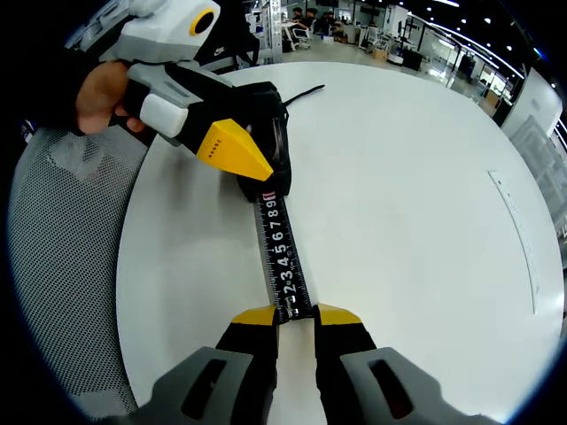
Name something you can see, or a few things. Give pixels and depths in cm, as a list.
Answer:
- case (266,134): 12.7 cm

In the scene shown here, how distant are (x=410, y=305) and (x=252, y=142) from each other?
17.7cm

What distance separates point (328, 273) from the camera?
13.8cm

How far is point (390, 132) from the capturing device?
8.80 inches

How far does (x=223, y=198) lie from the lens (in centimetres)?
17.2

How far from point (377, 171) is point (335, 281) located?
12.8 centimetres

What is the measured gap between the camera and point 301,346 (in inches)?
4.40

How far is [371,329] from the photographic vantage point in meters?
0.115

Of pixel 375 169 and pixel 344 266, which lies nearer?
pixel 344 266

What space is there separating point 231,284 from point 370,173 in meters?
0.172

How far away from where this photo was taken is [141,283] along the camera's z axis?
0.429ft

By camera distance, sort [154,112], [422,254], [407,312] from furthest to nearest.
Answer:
[422,254] > [407,312] > [154,112]

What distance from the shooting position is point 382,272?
136mm

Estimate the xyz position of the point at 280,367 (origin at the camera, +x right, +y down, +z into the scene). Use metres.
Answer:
(-0.007, 0.109, 0.104)

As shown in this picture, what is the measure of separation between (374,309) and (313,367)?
0.212ft

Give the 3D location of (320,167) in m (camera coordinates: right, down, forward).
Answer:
(0.031, -0.051, 0.188)

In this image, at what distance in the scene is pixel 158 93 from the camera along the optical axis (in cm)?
7.9
